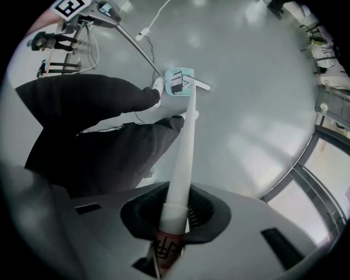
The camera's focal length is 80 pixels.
**Question:** How far from the camera would you say pixel (210,126) is in m? A rough figure will do.
**Answer:** about 0.74 meters

**Question:** How far away from the viewer does pixel (251,135) sit in m? A rough figure will do.
**Answer:** about 0.66 meters

**Question:** depth of pixel (217,72)
I need it in m. A rough figure will do.
**Answer:** about 0.55 meters

**Question:** For pixel (154,122) and pixel (215,83), whose distance to the camera is larger?
**Answer:** pixel (154,122)

**Question:** Please tell me the depth of pixel (207,99) as seen from the camera. I need it in m. A rough figure will do.
**Answer:** about 0.66 meters

**Question:** What is the true 3D distance from pixel (210,126) to pixel (251,135) in m? A rough figure will do.
**Answer:** about 0.44 meters

**Question:** Roughly how far is pixel (203,126) from pixel (215,83) in the actual scene in m? A rough figure will do.
**Answer:** about 0.40 meters

